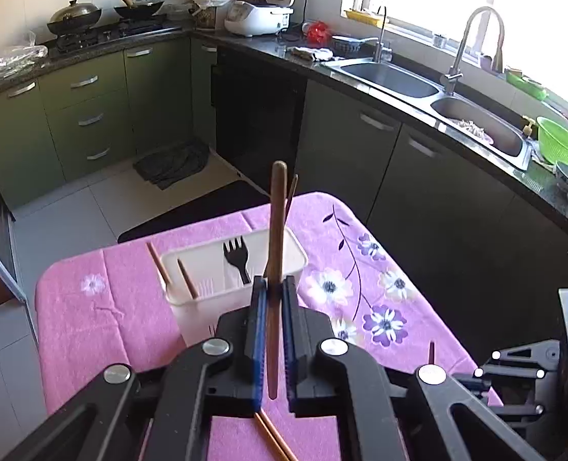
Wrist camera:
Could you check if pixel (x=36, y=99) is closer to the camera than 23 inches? no
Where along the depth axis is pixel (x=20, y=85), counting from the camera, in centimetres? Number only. 94.7
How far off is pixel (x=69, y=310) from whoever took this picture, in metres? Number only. 0.386
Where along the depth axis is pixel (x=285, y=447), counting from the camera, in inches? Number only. 12.2
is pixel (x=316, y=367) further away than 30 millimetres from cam yes
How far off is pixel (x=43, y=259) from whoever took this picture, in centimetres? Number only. 120.9
